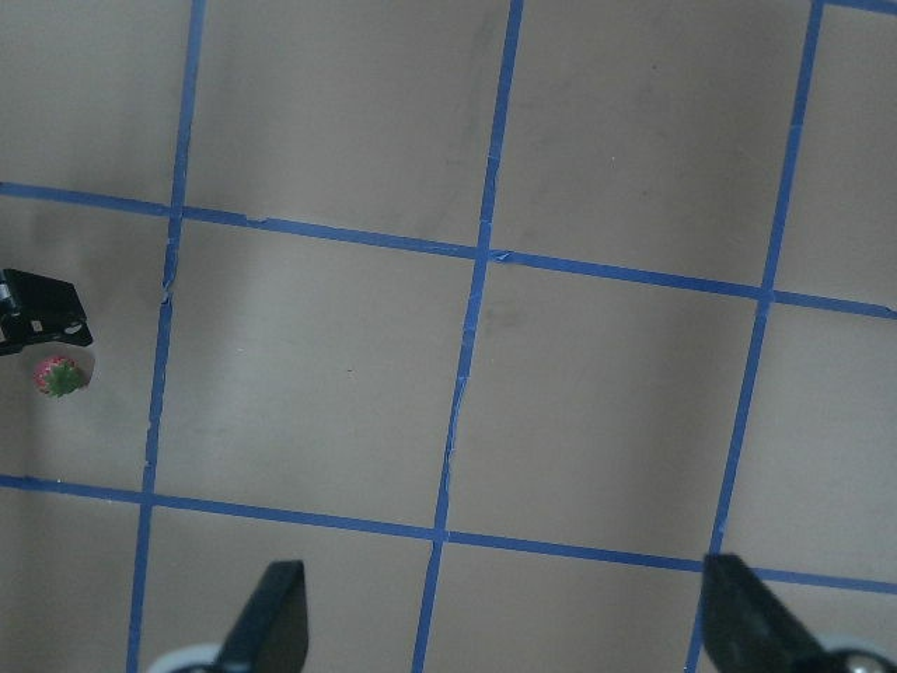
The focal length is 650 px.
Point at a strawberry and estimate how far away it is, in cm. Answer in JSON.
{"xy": [58, 375], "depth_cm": 50.8}
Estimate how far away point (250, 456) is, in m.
0.540
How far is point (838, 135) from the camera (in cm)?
52.1
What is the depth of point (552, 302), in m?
0.532
